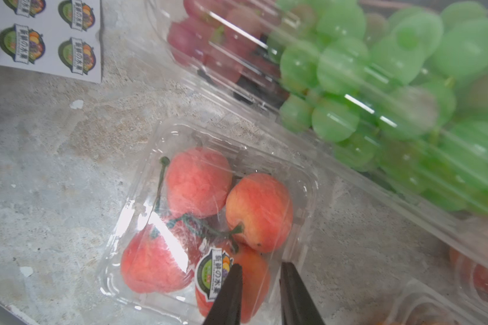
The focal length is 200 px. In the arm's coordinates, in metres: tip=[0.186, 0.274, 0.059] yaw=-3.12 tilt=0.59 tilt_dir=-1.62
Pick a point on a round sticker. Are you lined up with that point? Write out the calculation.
Round sticker: at (213, 269)
Going straight down, the gripper lands at: (260, 255)
Error right in the image ≈ -0.026 m
Error up in the image ≈ -0.004 m
Image right, in the arm's axes = (cos(yaw), sin(yaw)) = (cos(-3.12), sin(-3.12)) = (-1.000, -0.022)
Image up, in the arm's axes = (-sin(yaw), cos(yaw)) = (0.022, -1.000)
Move = error right × image right + error up × image up = -0.026 × (-1.000, -0.022) + (-0.004) × (0.022, -1.000) = (0.026, 0.005) m
Goal = tip + move = (0.186, 0.274) + (0.026, 0.005) = (0.212, 0.279) m
Distance to move = √(0.026² + 0.005²) = 0.026 m
Lined up (within 0.02 m)? 0.026 ≥ 0.02, so no
